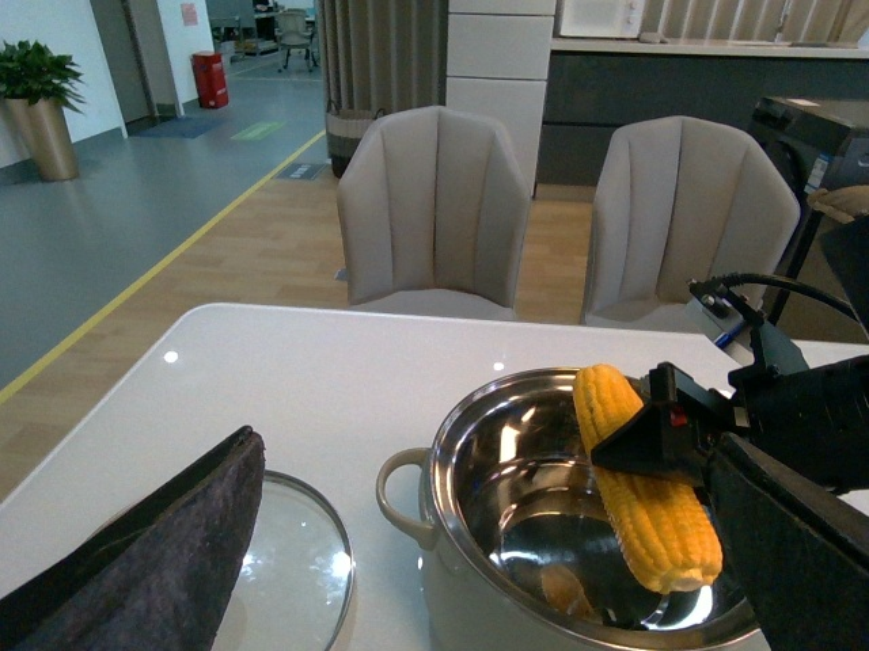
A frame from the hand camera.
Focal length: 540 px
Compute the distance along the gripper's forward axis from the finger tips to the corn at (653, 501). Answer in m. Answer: 0.121 m forward.
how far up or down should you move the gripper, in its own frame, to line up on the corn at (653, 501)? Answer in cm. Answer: You'd move 14.5 cm down.
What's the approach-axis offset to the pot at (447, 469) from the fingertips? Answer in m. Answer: 0.201 m more.
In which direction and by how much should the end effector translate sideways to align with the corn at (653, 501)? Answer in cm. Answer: It comes to 10.5 cm to the right.
